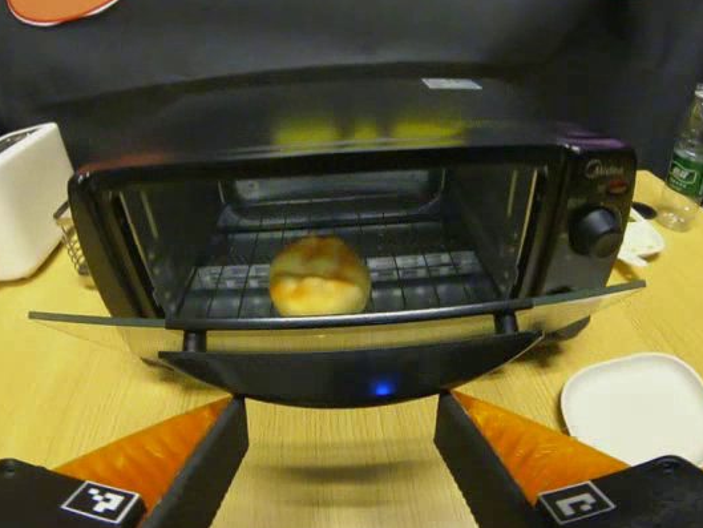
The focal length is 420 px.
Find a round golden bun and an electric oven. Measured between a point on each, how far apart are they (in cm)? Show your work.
Round golden bun: at (318, 275), depth ≈ 24.2 cm
Electric oven: at (355, 225), depth ≈ 37.4 cm
Offset in the image plane ≈ 4.0 cm
Depth offset = 37.4 - 24.2 = 13.2 cm
Straight-line distance = sqrt(offset in the image plane^2 + depth offset^2) = sqrt(4.0^2 + 13.2^2) = 13.8 cm
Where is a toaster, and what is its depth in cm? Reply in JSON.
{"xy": [3, 200], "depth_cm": 33.6}
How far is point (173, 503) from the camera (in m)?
0.072
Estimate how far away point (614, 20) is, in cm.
54.8
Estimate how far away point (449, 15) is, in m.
0.534
